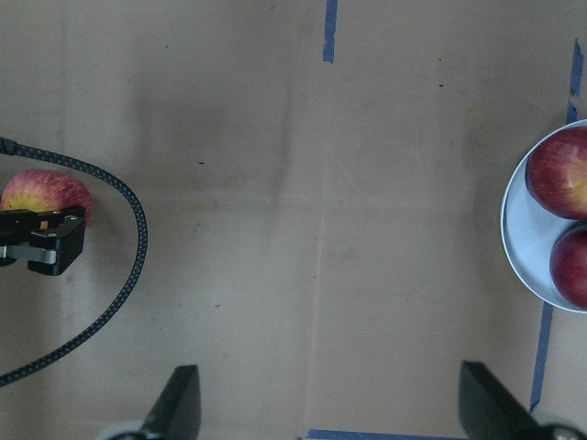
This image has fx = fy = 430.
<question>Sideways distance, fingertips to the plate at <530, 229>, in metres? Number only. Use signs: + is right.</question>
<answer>0.207</answer>
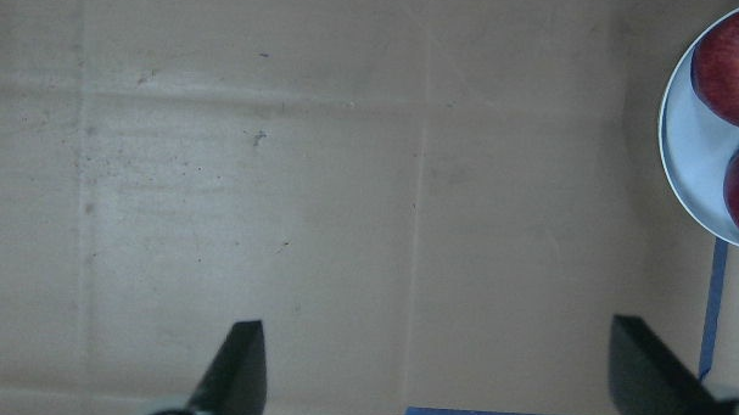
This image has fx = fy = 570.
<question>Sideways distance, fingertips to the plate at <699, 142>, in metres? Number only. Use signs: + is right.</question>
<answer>0.205</answer>
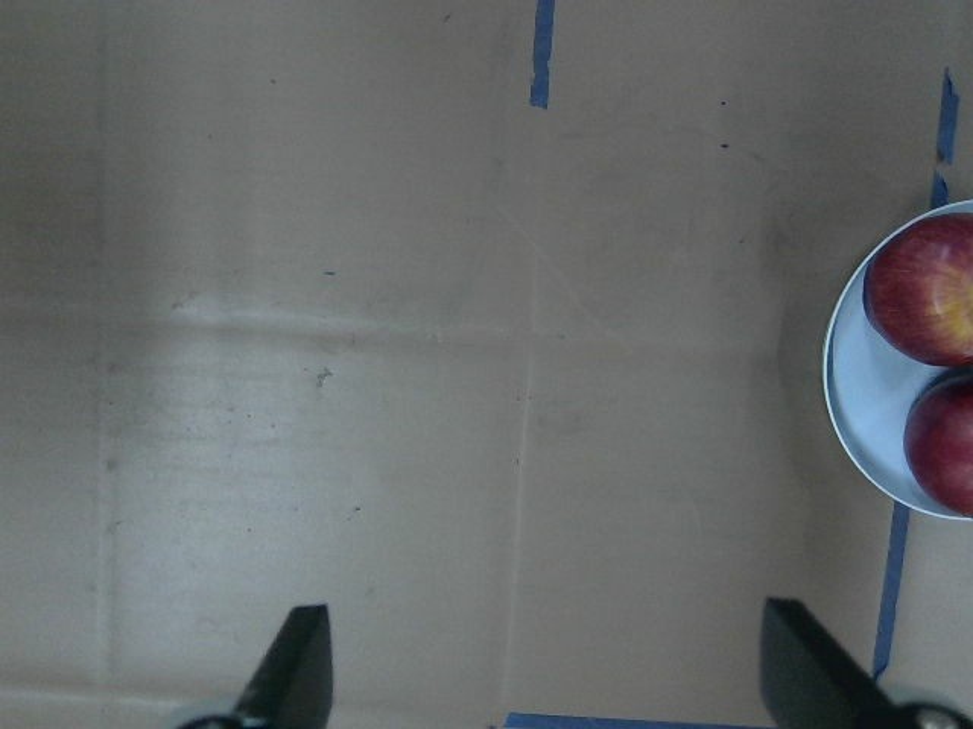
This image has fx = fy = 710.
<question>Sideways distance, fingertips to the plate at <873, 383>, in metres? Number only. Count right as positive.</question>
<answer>0.205</answer>
